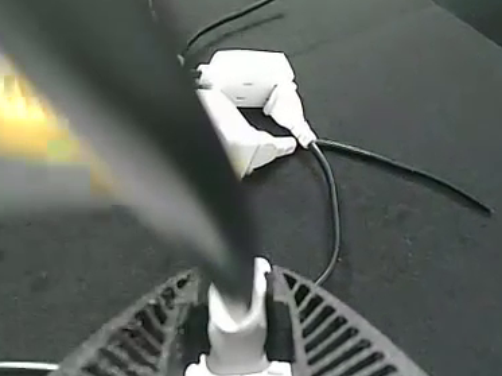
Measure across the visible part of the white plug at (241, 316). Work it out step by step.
Actual size ~ 1.1 cm
Endpoints: (209, 316), (266, 317)
Size in pixels = sqrt((266 - 209)**2 + (317 - 316)**2) = 57 px
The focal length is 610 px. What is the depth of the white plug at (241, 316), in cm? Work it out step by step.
Depth = focal length * actual size / size in pixels = 610 * 1.1 / 57 = 11.8 cm
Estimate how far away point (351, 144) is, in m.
0.36
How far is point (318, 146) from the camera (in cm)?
35.9
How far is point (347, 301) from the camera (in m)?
0.29
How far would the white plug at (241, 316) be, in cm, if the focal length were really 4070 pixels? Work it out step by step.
Depth = focal length * actual size / size in pixels = 4070 * 1.1 / 57 = 78.5 cm
